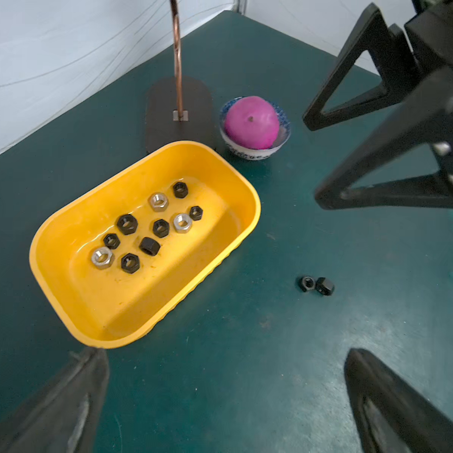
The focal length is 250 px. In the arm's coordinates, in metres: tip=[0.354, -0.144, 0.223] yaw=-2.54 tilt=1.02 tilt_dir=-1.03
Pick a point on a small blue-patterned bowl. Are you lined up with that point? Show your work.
Small blue-patterned bowl: at (254, 154)
Going straight down, the gripper lands at: (208, 378)
Error right in the picture ≈ 0.058 m
Error up in the picture ≈ 0.270 m
Picture right, in the arm's axes = (cos(yaw), sin(yaw)) = (cos(-2.54), sin(-2.54)) = (-0.824, -0.566)
Picture up, in the arm's axes = (-sin(yaw), cos(yaw)) = (0.566, -0.824)
Move = error right × picture right + error up × picture up = 0.058 × (-0.824, -0.566) + 0.270 × (0.566, -0.824) = (0.105, -0.255) m
New position = tip + move = (0.354, -0.144) + (0.105, -0.255) = (0.459, -0.399) m
Length of the move = √(0.105² + (-0.255)²) = 0.276 m
Lined up (within 0.02 m)? 0.276 ≥ 0.02, so no
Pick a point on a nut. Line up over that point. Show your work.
Nut: at (130, 260)
Going straight down, the gripper lands at: (208, 378)
Error right in the picture ≈ -0.104 m
Error up in the picture ≈ 0.124 m
Picture right, in the arm's axes = (cos(yaw), sin(yaw)) = (cos(-2.54), sin(-2.54)) = (-0.824, -0.566)
Picture up, in the arm's axes = (-sin(yaw), cos(yaw)) = (0.566, -0.824)
Move = error right × picture right + error up × picture up = -0.104 × (-0.824, -0.566) + 0.124 × (0.566, -0.824) = (0.156, -0.043) m
New position = tip + move = (0.354, -0.144) + (0.156, -0.043) = (0.510, -0.187) m
Length of the move = √(0.156² + (-0.043)²) = 0.162 m
Lined up before the move (within 0.02 m)? 0.162 ≥ 0.02, so no
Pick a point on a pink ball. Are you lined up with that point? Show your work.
Pink ball: at (251, 125)
Going straight down, the gripper lands at: (208, 378)
Error right in the picture ≈ 0.049 m
Error up in the picture ≈ 0.289 m
Picture right, in the arm's axes = (cos(yaw), sin(yaw)) = (cos(-2.54), sin(-2.54)) = (-0.824, -0.566)
Picture up, in the arm's axes = (-sin(yaw), cos(yaw)) = (0.566, -0.824)
Move = error right × picture right + error up × picture up = 0.049 × (-0.824, -0.566) + 0.289 × (0.566, -0.824) = (0.123, -0.266) m
New position = tip + move = (0.354, -0.144) + (0.123, -0.266) = (0.477, -0.410) m
Length of the move = √(0.123² + (-0.266)²) = 0.293 m
Lined up (within 0.02 m)? 0.293 ≥ 0.02, so no
